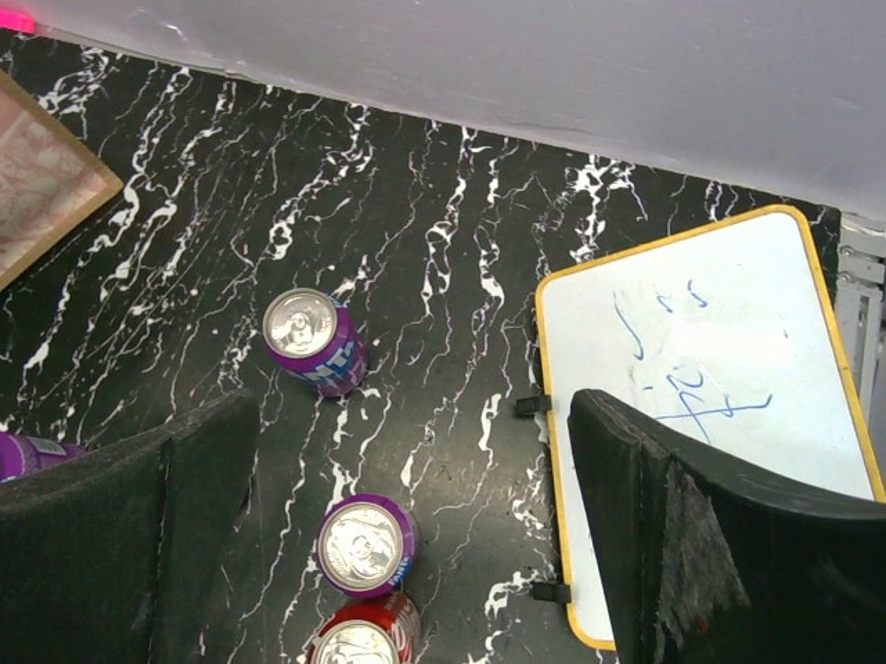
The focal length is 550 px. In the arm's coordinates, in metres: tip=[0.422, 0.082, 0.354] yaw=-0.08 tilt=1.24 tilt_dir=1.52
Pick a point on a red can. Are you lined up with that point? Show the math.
Red can: pixel (377, 630)
Spot straight below the gripper: (447, 495)
Gap right in the picture ≈ -0.041 m
Gap up in the picture ≈ -0.089 m
Picture right, in the arm's axes = (cos(yaw), sin(yaw)) = (cos(-0.08), sin(-0.08)) = (0.997, -0.080)
Picture up, in the arm's axes = (-sin(yaw), cos(yaw)) = (0.080, 0.997)
Move = gap right · picture right + gap up · picture up = -0.041 · (0.997, -0.080) + (-0.089) · (0.080, 0.997) = (-0.048, -0.085) m
Target = tip + move = (0.422, 0.082) + (-0.048, -0.085) = (0.374, -0.003) m
Distance to move = √((-0.048)² + (-0.085)²) = 0.098 m
Lined up (within 0.02 m)? 0.098 ≥ 0.02, so no
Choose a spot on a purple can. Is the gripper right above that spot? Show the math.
Purple can: pixel (312, 338)
Spot straight below the gripper: (447, 495)
Gap right in the picture ≈ -0.093 m
Gap up in the picture ≈ 0.101 m
Picture right, in the arm's axes = (cos(yaw), sin(yaw)) = (cos(-0.08), sin(-0.08)) = (0.997, -0.080)
Picture up, in the arm's axes = (-sin(yaw), cos(yaw)) = (0.080, 0.997)
Move = gap right · picture right + gap up · picture up = -0.093 · (0.997, -0.080) + 0.101 · (0.080, 0.997) = (-0.085, 0.108) m
Target = tip + move = (0.422, 0.082) + (-0.085, 0.108) = (0.337, 0.190) m
Distance to move = √((-0.085)² + 0.108²) = 0.137 m
Lined up (within 0.02 m)? 0.137 ≥ 0.02, so no
